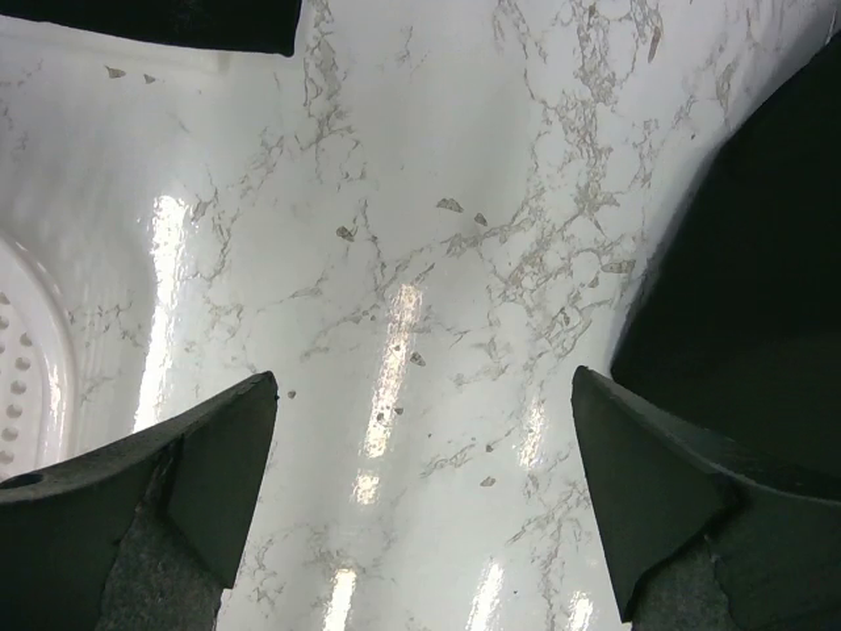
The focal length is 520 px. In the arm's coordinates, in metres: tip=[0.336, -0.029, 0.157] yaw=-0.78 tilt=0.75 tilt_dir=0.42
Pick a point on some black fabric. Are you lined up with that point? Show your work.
Black fabric: at (224, 25)
Going straight down, the gripper lands at: (341, 303)
Gap right in the image ≈ -0.050 m
Gap up in the image ≈ 0.117 m
Image right, in the arm's axes = (cos(yaw), sin(yaw)) = (cos(-0.78), sin(-0.78)) = (0.711, -0.703)
Image up, in the arm's axes = (-sin(yaw), cos(yaw)) = (0.703, 0.711)
Move = gap right × image right + gap up × image up = -0.050 × (0.711, -0.703) + 0.117 × (0.703, 0.711) = (0.047, 0.118) m
Goal = tip + move = (0.336, -0.029) + (0.047, 0.118) = (0.383, 0.089) m
Length of the move = √(0.047² + 0.118²) = 0.127 m
Lined up (within 0.02 m)? 0.127 ≥ 0.02, so no
